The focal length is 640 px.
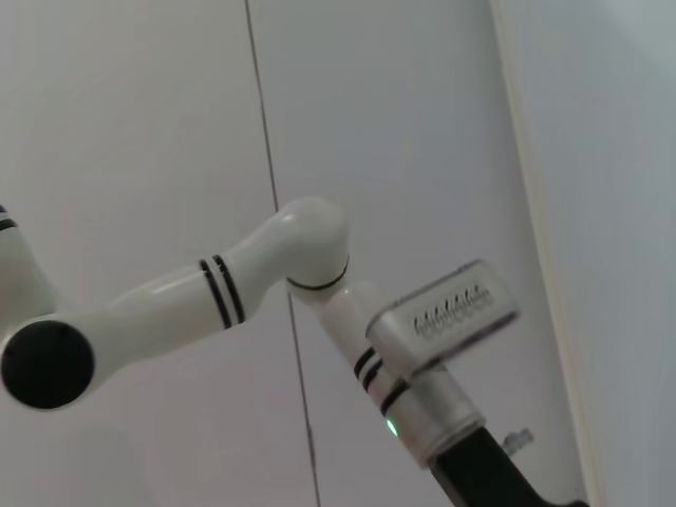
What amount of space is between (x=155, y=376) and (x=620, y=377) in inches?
21.41

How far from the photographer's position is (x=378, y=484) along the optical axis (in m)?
0.781

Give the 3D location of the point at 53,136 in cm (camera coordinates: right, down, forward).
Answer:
(-34.1, -13.9, 75.5)

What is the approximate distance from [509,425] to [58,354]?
596 millimetres

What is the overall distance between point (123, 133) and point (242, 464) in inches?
16.33

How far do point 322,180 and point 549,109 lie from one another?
29.8 centimetres

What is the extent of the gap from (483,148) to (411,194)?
4.93 inches

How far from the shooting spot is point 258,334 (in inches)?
30.32

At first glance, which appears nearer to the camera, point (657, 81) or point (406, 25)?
point (657, 81)

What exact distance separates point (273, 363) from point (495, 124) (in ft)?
1.460

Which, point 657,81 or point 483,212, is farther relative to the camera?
point 483,212

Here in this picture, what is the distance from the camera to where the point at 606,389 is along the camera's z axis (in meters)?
0.788

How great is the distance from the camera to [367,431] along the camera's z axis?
0.786 metres

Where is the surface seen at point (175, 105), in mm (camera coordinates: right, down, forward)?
(-208, -185, 792)

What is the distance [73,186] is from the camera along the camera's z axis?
75.0cm

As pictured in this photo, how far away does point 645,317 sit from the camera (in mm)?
716

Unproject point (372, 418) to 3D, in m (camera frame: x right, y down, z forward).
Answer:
(0.033, 0.202, 0.790)

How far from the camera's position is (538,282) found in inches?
34.11

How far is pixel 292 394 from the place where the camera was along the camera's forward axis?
76.5 centimetres

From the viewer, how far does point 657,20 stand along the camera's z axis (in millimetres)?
627
